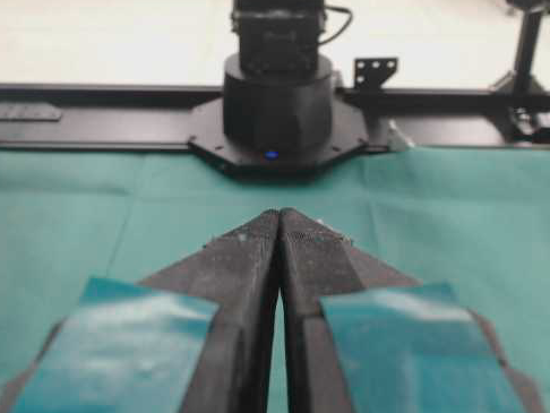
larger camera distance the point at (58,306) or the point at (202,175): The point at (202,175)
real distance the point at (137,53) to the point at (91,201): 304.9 centimeters
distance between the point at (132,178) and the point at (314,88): 21.4 centimeters
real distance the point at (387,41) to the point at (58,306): 315.4 centimeters
